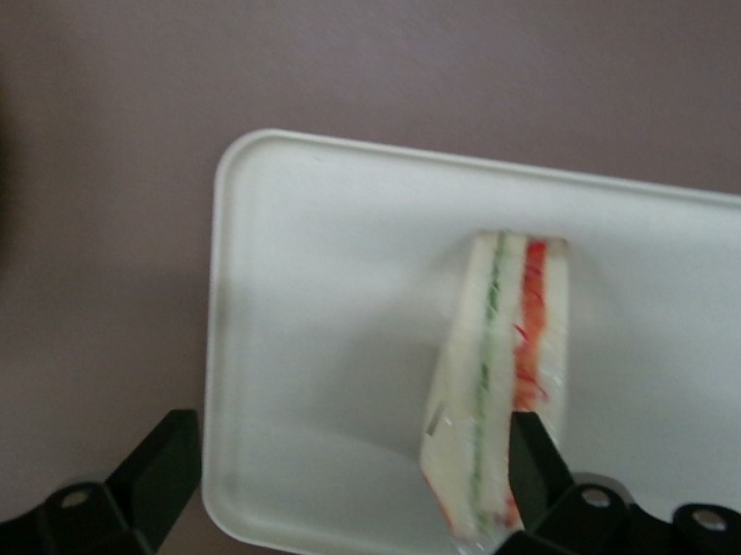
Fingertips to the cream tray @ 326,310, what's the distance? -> 153 mm.
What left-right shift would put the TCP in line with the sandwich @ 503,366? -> Right by 61 mm.
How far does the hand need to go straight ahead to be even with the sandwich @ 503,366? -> 77 mm.
